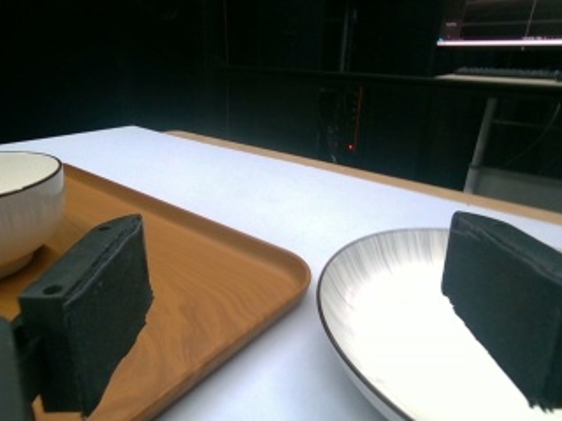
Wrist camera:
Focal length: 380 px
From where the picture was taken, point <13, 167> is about 28.2 cm away.
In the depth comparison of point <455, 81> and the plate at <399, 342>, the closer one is the plate at <399, 342>.
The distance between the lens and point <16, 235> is 21.6 cm.
